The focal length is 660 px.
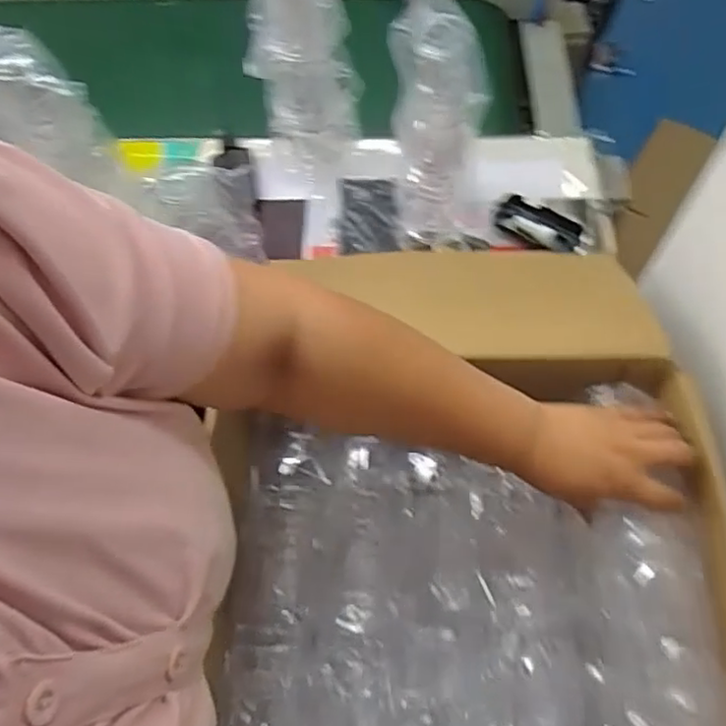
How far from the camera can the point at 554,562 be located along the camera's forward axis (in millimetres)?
567

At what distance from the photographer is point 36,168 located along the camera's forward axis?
0.284m

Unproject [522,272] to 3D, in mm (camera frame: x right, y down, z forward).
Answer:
(155, -89, 627)

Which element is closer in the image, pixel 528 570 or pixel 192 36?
pixel 528 570

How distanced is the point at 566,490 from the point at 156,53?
1024 mm

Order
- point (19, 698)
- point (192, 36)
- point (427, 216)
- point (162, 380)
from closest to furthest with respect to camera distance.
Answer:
1. point (19, 698)
2. point (162, 380)
3. point (427, 216)
4. point (192, 36)

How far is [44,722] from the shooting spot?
26.1 centimetres

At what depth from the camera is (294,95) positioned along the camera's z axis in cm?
72.2

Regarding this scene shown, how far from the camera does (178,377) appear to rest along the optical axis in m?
0.341

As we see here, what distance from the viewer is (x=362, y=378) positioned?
405 millimetres

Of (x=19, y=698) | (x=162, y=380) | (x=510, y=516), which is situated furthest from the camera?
(x=510, y=516)

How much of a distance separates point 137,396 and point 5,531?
0.098 m

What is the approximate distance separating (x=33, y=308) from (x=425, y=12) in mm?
446

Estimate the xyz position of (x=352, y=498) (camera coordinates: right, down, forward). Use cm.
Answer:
(-0.8, 11.6, 59.7)

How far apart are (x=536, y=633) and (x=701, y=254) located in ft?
1.145

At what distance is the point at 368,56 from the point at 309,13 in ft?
1.436

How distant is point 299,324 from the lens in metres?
0.379

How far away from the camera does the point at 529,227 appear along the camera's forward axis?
30.59 inches

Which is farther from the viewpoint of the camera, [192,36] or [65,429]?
[192,36]

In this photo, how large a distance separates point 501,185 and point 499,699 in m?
0.558

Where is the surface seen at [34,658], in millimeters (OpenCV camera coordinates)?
(-120, 107, 259)

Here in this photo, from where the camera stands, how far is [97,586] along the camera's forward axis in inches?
11.32

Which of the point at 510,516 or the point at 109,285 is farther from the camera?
the point at 510,516
